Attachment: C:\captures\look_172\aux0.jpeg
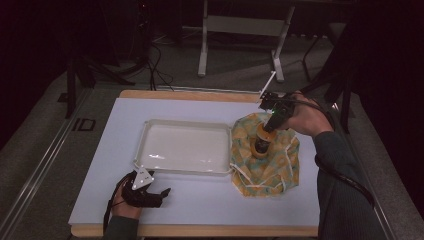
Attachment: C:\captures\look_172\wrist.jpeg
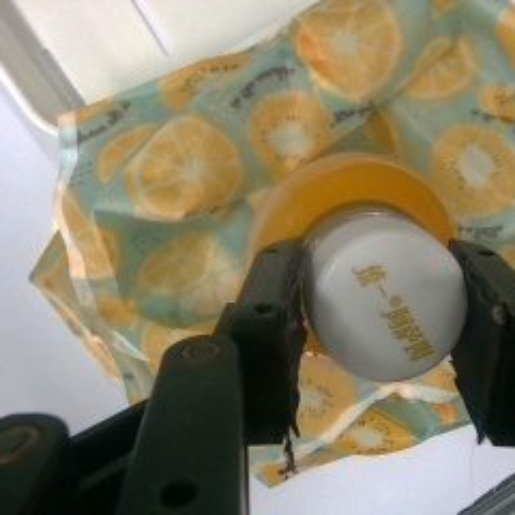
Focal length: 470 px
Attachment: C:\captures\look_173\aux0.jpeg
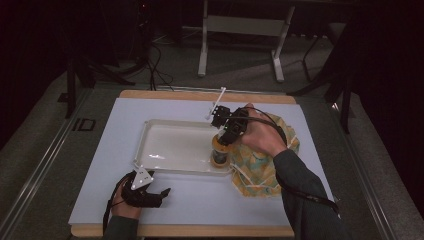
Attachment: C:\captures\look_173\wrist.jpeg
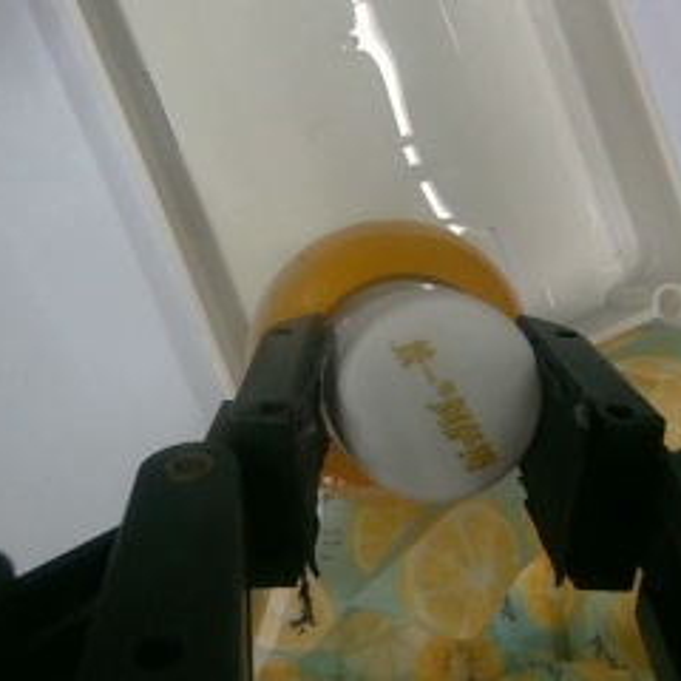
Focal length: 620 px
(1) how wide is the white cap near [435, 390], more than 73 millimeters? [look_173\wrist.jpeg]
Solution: No.
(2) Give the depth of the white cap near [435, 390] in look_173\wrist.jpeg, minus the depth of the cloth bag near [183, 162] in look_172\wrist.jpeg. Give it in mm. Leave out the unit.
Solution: -96
